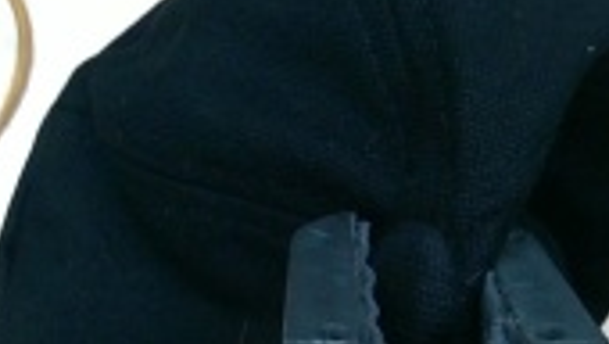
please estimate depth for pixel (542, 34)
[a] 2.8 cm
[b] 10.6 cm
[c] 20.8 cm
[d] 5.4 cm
[b]
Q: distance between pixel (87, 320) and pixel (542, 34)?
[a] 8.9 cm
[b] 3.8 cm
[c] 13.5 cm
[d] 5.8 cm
[a]
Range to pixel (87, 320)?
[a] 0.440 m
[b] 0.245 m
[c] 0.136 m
[c]
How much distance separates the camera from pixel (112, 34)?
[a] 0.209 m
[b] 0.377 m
[b]
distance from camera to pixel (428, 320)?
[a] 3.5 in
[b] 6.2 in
[a]
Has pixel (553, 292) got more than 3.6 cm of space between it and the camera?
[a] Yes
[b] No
[a]
